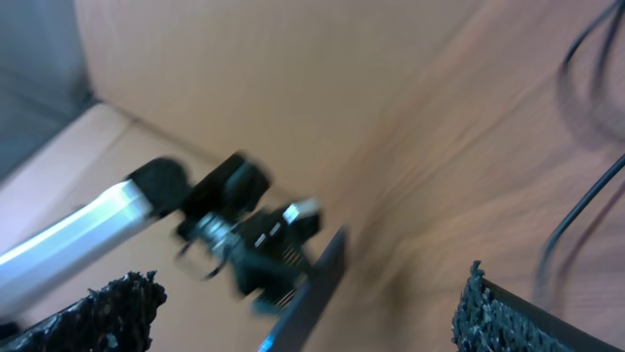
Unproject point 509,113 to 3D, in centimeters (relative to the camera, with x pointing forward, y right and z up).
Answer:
(33.2, 21.1, 6.4)

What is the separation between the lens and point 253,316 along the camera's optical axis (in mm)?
973

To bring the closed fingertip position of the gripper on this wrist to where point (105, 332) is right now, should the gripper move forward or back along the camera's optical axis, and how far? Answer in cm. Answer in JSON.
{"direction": "back", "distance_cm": 2.2}

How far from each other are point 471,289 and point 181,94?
96.2 centimetres

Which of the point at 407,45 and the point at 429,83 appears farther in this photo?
the point at 407,45

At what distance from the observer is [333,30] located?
0.618 meters

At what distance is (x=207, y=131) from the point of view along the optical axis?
1.015 m

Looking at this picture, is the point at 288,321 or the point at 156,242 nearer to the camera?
the point at 288,321

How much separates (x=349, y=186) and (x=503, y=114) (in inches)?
15.14

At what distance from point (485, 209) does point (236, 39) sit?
0.619 metres

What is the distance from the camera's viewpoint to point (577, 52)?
0.283 metres

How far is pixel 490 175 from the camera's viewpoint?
31.7 cm

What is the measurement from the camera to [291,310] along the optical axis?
0.931ft

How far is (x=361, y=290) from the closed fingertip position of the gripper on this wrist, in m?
0.384

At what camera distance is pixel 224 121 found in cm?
95.3

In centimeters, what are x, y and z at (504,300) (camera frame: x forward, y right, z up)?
(7.5, 4.7, -3.0)

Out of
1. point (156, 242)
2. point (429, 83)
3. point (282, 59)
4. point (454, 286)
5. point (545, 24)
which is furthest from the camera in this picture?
point (156, 242)

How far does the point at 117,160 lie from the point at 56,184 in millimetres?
184

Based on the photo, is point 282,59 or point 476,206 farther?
point 282,59

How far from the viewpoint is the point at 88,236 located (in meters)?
0.348

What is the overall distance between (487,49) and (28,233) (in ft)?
3.946

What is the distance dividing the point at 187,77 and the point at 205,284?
0.614 m

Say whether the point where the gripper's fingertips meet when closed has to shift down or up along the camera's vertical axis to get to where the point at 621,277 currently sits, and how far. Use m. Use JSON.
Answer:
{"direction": "down", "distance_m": 0.025}

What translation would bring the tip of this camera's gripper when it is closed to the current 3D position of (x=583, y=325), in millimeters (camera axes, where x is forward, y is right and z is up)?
(97, 167, -57)

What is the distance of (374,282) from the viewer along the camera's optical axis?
0.429 meters

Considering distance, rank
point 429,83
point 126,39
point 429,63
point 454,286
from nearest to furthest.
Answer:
point 454,286, point 429,83, point 429,63, point 126,39

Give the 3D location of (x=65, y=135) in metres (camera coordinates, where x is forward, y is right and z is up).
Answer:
(1.064, -0.826, 0.133)
